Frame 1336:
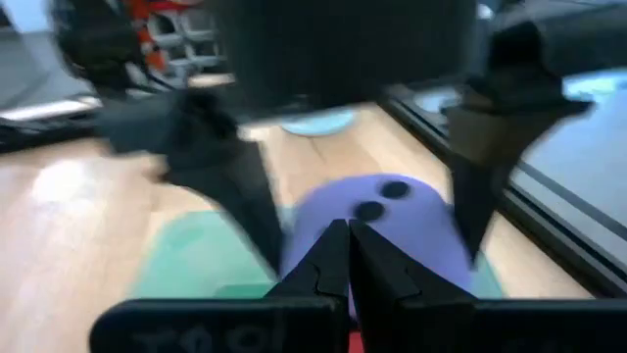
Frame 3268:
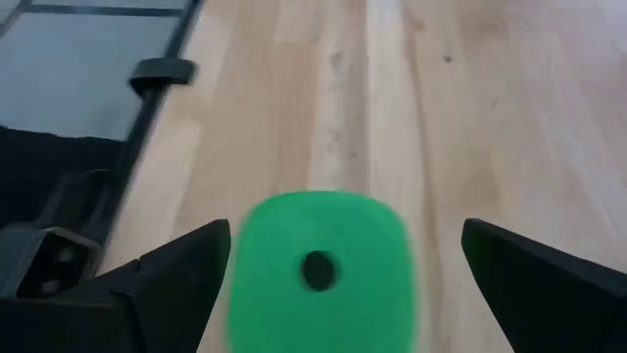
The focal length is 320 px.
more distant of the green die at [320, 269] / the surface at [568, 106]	surface at [568, 106]
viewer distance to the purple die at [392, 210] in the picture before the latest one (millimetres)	147
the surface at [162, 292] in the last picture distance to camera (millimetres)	68
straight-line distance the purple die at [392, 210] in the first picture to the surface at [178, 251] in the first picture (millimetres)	196
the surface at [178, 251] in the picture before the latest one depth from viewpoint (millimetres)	263
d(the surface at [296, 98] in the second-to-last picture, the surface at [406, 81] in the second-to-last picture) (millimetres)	24
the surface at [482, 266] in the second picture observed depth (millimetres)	95
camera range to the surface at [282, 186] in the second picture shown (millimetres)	218
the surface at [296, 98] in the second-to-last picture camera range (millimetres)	69
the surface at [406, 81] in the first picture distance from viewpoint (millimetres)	69
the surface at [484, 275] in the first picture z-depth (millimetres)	211
